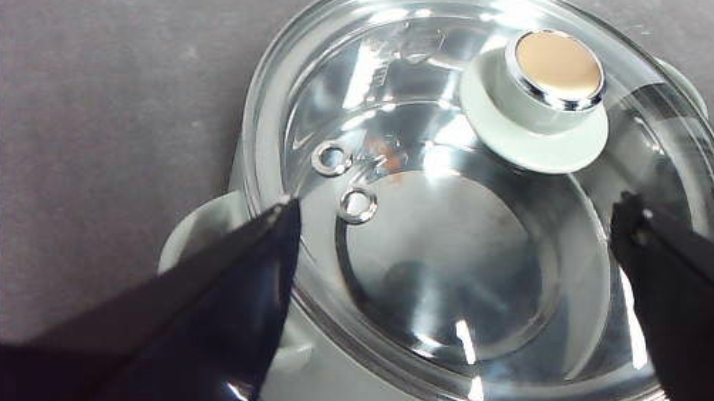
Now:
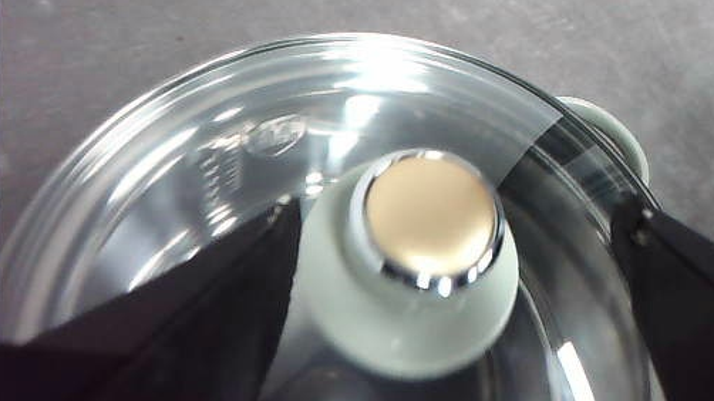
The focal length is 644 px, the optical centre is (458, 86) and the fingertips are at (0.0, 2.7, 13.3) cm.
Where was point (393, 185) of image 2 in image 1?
[534, 44]
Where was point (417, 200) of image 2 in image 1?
[549, 56]
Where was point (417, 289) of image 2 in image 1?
[543, 105]
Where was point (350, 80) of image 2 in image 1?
[485, 12]
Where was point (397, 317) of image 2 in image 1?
[521, 133]
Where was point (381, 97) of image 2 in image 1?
[506, 30]
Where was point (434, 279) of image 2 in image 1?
[555, 100]
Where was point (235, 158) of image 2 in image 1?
[387, 60]
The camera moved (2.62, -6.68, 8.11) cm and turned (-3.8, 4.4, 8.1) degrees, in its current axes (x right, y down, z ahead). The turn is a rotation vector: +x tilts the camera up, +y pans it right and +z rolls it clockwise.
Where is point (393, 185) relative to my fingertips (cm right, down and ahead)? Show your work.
Match in image 1: (534, 44)
Lens distortion: small
With the camera's turn undone = (534, 44) rotated by (3.8, -4.4, -8.1) degrees = (475, -6)
Parallax in y = -6 - 185 = -191 px
Pixels from centre = -6 - 86 = -92 px
Depth = (focal length · move down - pixels from centre · move ahead) / parallax = (644 · (-6.68) - (-92) · 8.11) / (-191) = (-4301.92 - (-746.12)) / (-191) = -3555.8 / (-191) = 18.6 cm
Right of the camera = (x - centre x) · depth / focal length = (393 - 458) · 18.6 / 644 = -1.9 cm
Down from the camera = (y - centre y) · depth / focal length = (185 - 86) · 18.6 / 644 = 2.9 cm
Offset = (right, down, depth) - fingertips = (-1.9, 2.9, 18.6) - (0.0, 2.7, 13.3) = (-1.9, 0.2, 5.3) cm
Would closing now pinch that exact spot? no
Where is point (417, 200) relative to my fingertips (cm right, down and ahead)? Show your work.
Match in image 1: (549, 56)
Lens distortion: small
With the camera's turn undone = (549, 56) rotated by (3.8, -4.4, -8.1) degrees = (491, 4)
Parallax in y = 4 - 200 = -196 px
Pixels from centre = 4 - 86 = -82 px
Depth = (focal length · move down - pixels from centre · move ahead) / parallax = (644 · (-6.68) - (-82) · 8.11) / (-196) = (-4301.92 - (-665.02)) / (-196) = -3636.9 / (-196) = 18.6 cm
Right of the camera = (x - centre x) · depth / focal length = (417 - 458) · 18.6 / 644 = -1.2 cm
Down from the camera = (y - centre y) · depth / focal length = (200 - 86) · 18.6 / 644 = 3.3 cm
Offset = (right, down, depth) - fingertips = (-1.2, 3.3, 18.6) - (0.0, 2.7, 13.3) = (-1.2, 0.6, 5.3) cm
Would closing now pinch that exact spot? no
